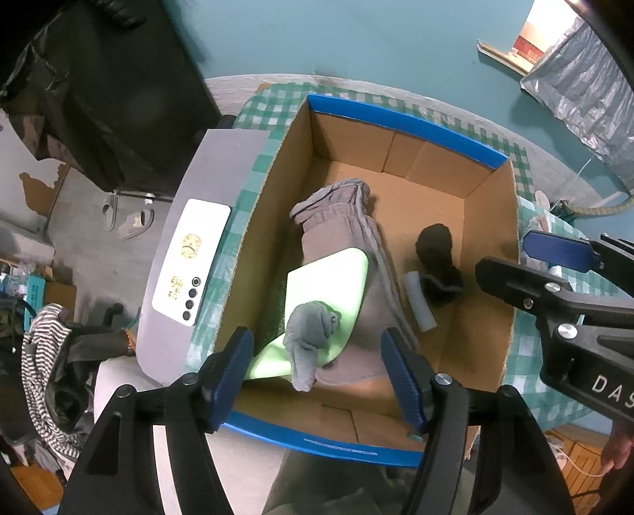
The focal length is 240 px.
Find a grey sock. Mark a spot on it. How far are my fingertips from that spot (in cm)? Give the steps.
Where the fingertips would meet: pixel (315, 330), depth: about 13.1 cm
Grey sock: pixel (311, 324), depth: about 18.7 cm
Ahead = object depth - fingertip depth = 18.7 - 13.1 = 5.6 cm
Right of the fingertips: about -0.3 cm
Down from the fingertips: about 1.1 cm
Straight-line distance = sqrt(ahead^2 + right^2 + down^2) = sqrt(5.6^2 + (-0.3)^2 + 1.1^2) = 5.7 cm
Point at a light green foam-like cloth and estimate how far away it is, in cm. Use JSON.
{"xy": [333, 279], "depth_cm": 20.6}
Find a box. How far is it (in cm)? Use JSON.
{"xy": [426, 174], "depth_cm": 27.0}
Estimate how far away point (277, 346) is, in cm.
20.3
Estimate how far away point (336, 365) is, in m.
0.228
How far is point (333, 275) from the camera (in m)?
0.206
